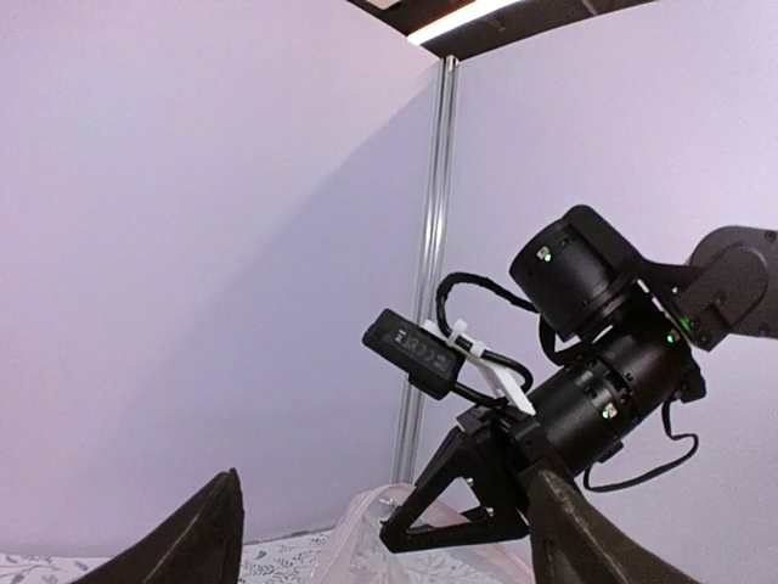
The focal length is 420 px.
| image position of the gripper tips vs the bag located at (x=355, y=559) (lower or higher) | Higher. |
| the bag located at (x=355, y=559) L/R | Left. |
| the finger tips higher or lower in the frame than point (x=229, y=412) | Lower. |
